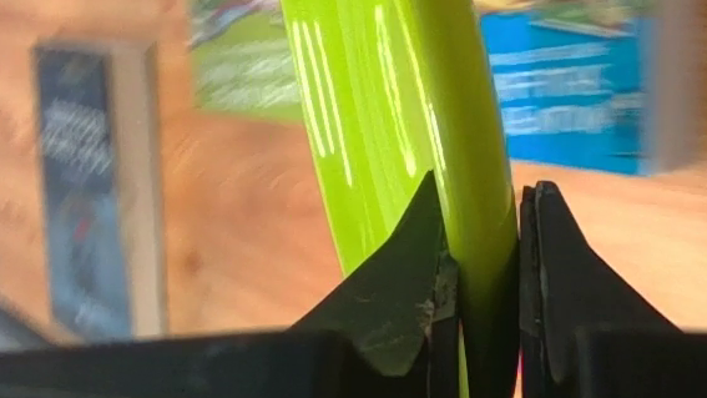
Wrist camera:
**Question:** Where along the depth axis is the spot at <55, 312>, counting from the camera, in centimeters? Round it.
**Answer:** 65 cm.

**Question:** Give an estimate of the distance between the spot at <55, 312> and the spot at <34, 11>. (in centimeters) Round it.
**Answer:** 23 cm.

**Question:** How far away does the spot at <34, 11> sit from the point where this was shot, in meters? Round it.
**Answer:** 0.65 m.

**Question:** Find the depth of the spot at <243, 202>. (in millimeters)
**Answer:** 468 mm.

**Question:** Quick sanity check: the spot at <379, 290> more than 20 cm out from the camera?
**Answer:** No.

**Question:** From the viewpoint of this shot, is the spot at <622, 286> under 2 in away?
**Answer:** No.

